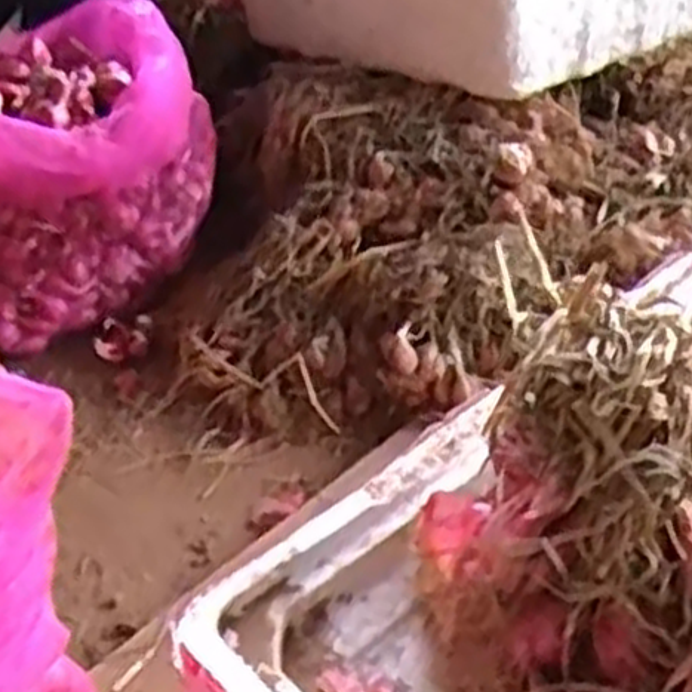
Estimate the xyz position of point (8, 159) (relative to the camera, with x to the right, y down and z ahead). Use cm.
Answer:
(-36.7, -20.4, 121.5)

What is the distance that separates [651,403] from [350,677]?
0.178 m

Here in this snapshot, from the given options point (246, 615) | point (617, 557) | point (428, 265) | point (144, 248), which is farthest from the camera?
point (144, 248)

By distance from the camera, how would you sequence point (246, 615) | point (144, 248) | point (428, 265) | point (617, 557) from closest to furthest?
point (617, 557) < point (246, 615) < point (428, 265) < point (144, 248)

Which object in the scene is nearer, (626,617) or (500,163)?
(626,617)

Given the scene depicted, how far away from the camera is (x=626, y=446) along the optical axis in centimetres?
43.9

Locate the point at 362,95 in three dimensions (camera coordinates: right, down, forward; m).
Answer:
(0.021, -0.319, 1.392)

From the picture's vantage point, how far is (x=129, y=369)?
1.290 m

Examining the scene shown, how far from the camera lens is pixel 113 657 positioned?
99.7 centimetres

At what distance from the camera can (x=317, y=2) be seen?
1.545 meters

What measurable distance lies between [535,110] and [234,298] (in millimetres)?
442

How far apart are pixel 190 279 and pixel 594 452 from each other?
1.009 meters

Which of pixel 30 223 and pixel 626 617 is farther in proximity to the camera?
pixel 30 223

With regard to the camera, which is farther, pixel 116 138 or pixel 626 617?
pixel 116 138

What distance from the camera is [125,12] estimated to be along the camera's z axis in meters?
1.407

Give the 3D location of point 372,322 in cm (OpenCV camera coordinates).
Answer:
(2.9, -2.6, 121.0)

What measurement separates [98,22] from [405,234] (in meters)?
0.494

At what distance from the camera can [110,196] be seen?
126.8 cm

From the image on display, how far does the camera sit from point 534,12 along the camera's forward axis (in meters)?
1.286

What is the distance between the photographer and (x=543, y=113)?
1.367 m

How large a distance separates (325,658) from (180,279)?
95.0cm

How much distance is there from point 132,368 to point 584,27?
691 mm

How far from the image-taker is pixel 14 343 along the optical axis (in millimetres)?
1334
